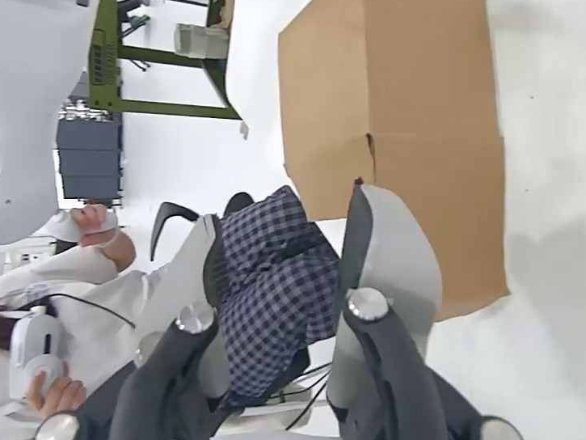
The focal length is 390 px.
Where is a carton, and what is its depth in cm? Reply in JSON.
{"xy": [397, 82], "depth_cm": 16.5}
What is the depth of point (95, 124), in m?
4.33
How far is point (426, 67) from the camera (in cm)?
17.2
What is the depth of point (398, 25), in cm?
16.6
